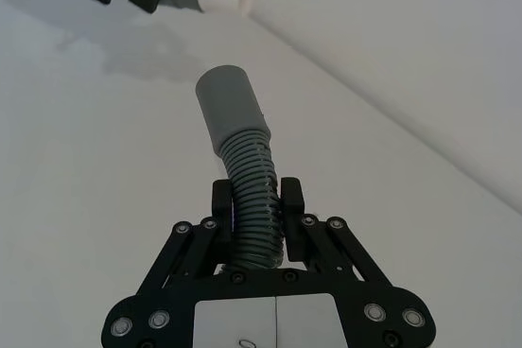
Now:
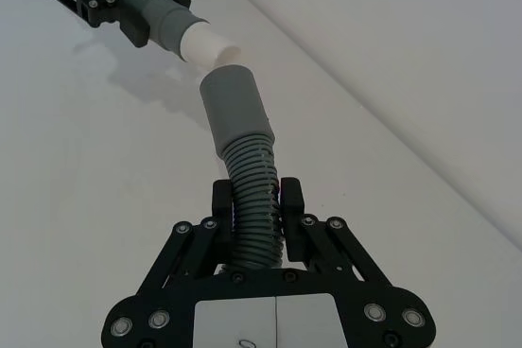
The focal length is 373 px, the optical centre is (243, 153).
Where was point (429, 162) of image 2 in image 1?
[404, 129]
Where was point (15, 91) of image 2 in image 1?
out of view
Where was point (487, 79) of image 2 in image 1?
[452, 35]
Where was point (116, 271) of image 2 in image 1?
[78, 282]
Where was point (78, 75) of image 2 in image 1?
[23, 78]
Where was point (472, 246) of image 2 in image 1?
[456, 209]
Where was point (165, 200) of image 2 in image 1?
[127, 200]
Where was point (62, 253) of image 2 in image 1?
[15, 270]
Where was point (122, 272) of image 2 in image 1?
[85, 282]
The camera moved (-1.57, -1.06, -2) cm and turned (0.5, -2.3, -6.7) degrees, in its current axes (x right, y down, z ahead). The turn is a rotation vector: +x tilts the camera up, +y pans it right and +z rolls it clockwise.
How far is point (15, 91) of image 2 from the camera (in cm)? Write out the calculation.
Same point in image 1: out of view, so can't triangulate
Estimated depth ≈ 33.8 cm
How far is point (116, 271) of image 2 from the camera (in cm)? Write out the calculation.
Same point in image 1: (78, 282)
Lens distortion: small
Without the rotation = (78, 282) rotated by (-0.5, 2.3, 6.7) degrees = (81, 264)
Shift in x = 81 − 116 = -35 px
Pixels from centre = 81 − 243 = -162 px
Depth = (focal length × move right − pixels from centre × move ahead) ÷ shift = (373 × (-1.57) − (-162) × (-2)) ÷ (-35) = (-585.61 − 324) ÷ (-35) = -909.61 ÷ (-35) = 26.0 cm
